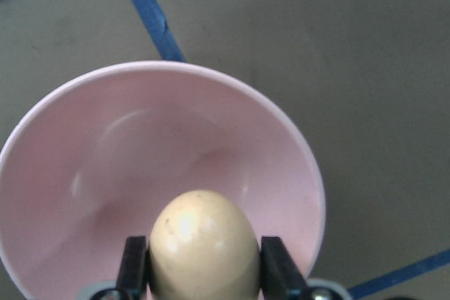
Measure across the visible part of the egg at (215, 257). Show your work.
Actual span ≈ 3.8 cm
Edge pixels: (150, 257), (259, 257)
Apparent span = 259 - 150 = 109 px
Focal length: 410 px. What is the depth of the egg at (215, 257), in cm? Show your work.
Depth = focal length × actual span / apparent span = 410 × 3.8 / 109 = 14.3 cm
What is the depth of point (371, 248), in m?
0.23
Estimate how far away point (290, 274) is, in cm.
12.2
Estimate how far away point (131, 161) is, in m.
0.21
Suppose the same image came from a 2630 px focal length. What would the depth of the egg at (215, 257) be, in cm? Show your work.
Depth = focal length × actual span / apparent span = 2630 × 3.8 / 109 = 91.7 cm
